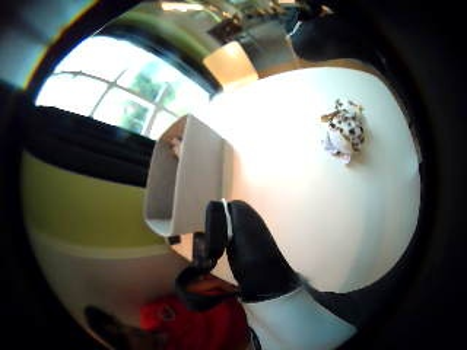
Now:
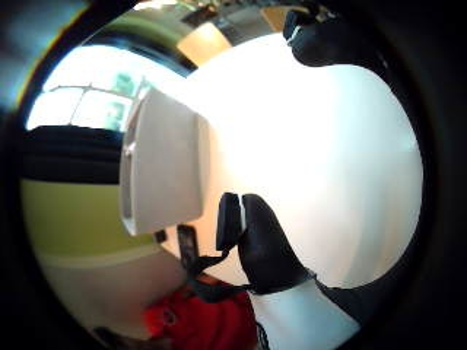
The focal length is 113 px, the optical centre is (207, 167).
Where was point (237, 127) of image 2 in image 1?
[257, 155]
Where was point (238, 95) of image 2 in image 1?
[261, 127]
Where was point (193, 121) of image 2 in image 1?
[220, 143]
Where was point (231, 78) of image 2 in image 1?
[256, 109]
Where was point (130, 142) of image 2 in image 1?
[158, 150]
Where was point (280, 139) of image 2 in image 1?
[289, 170]
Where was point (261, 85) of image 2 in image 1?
[281, 122]
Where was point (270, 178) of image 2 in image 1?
[278, 199]
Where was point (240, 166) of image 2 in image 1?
[256, 187]
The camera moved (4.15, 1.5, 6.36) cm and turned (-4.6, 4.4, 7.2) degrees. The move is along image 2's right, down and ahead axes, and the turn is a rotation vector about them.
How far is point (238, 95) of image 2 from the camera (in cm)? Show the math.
Match in image 1: (261, 127)
Lens distortion: too large to triangulate
Depth by eye ≈ 23.4 cm
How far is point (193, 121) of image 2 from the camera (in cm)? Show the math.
Match in image 1: (220, 143)
Lens distortion: small
Corrected for the turn = (220, 143) rotated by (4.6, -4.4, -7.2) degrees = (208, 133)
Parallax in x = 208 - 193 = 15 px
Pixels from centre = 208 - 207 = 1 px
Depth = (focal length · move right - pixels from centre · move ahead) / parallax = (113 · 4.15 - 1 · 6.36) / 15 = (468.95 - 6.36) / 15 = 462.59 / 15 = 30.8 cm
